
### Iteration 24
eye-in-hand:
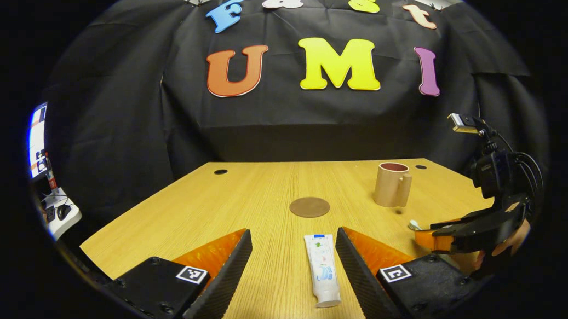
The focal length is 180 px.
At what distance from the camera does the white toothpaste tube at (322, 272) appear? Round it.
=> Its depth is about 17 cm.
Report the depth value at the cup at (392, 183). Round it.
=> 31 cm, roughly.

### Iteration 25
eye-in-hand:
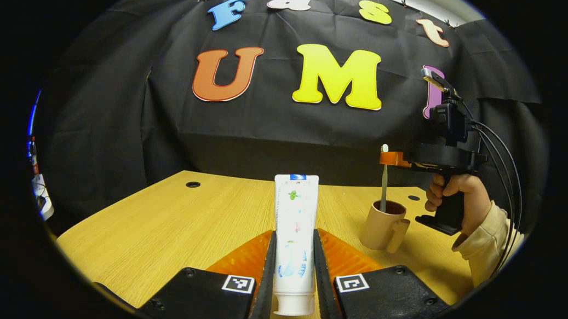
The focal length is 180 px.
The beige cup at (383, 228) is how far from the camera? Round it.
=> I'd say 24 cm.
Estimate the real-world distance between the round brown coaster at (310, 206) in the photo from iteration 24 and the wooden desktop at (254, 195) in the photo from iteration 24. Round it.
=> About 15 cm, straight-line.
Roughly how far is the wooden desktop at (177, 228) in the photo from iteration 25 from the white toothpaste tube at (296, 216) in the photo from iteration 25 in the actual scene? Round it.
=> Just about 30 cm.
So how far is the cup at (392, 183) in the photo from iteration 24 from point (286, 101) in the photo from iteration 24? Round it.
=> 54 cm
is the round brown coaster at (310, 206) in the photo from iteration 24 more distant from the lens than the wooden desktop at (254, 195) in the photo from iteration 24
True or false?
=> False.
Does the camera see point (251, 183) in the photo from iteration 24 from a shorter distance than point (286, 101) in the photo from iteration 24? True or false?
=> True.
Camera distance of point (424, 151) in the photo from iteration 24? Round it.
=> 64 cm.
